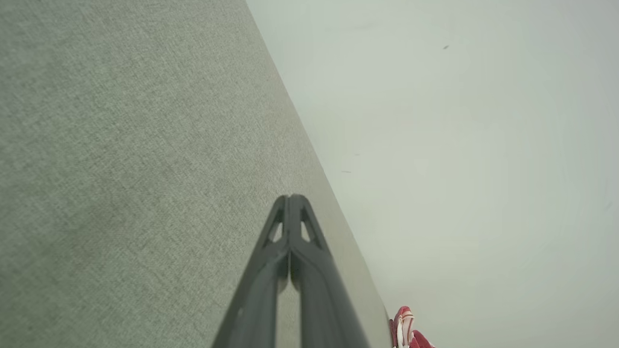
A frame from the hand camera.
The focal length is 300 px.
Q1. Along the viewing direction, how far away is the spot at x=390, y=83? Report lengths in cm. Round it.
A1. That's 60 cm.

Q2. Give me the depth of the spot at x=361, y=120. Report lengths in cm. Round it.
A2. The camera is 64 cm from the spot at x=361, y=120.

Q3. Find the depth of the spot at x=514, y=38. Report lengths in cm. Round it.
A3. Roughly 55 cm.

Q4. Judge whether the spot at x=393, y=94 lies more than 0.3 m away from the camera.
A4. yes

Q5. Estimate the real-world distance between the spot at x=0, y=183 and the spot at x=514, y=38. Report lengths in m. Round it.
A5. Close to 0.70 m.

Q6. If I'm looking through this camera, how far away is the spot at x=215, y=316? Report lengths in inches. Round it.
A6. Somewhere near 7 in.

